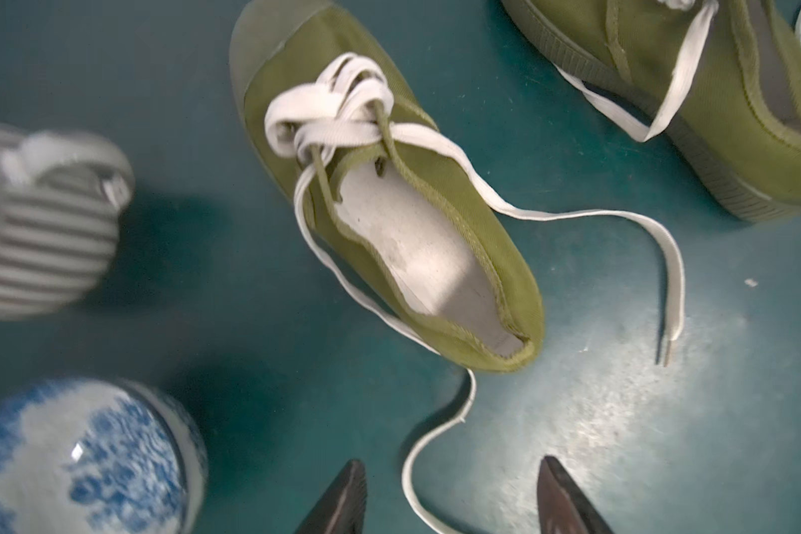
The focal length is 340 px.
Prompt: Is the olive green canvas shoe at (711, 63) at a distance of less than 300 millimeters from the tips of the gripper fingers? Return a boolean.
Response: True

